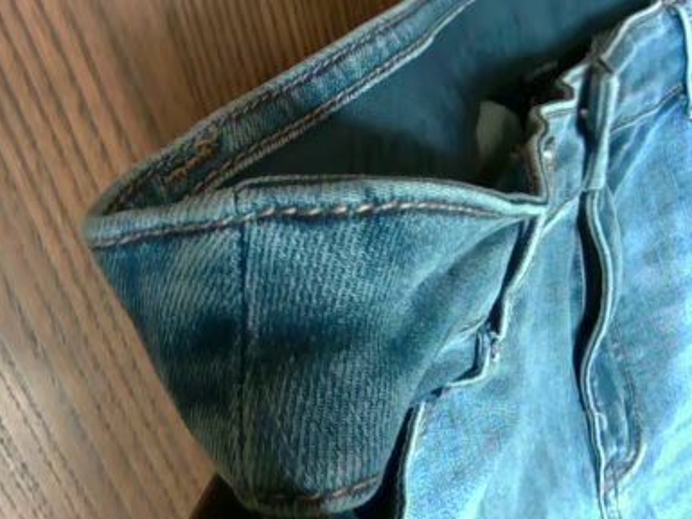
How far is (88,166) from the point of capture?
0.16m

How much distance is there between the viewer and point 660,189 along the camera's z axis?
263 millimetres

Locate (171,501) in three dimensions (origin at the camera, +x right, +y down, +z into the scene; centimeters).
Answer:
(-5.9, 8.1, 18.9)

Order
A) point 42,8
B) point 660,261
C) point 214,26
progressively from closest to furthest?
point 42,8, point 214,26, point 660,261

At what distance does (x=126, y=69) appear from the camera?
156 mm

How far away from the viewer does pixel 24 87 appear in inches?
5.70

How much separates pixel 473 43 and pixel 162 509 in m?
0.19

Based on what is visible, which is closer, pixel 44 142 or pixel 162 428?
pixel 44 142

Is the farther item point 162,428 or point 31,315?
point 162,428

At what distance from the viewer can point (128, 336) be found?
0.17 m

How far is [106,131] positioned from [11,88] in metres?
0.03

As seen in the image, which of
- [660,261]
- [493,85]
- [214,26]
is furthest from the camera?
[660,261]

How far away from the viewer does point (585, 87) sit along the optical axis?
0.731 ft

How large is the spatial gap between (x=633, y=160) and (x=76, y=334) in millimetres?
222

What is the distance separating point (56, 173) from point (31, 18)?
1.58 inches

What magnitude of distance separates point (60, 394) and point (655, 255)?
24.6 cm

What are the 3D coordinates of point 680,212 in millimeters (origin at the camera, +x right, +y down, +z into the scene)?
(144, -20, 271)

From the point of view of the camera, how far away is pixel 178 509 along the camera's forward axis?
0.19 meters

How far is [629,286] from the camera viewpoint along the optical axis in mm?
267

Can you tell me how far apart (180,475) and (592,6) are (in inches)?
8.68

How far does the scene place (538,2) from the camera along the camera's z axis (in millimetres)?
211

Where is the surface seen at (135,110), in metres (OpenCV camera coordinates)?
(-0.059, -0.042, 0.159)

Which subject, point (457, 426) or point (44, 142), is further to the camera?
point (457, 426)
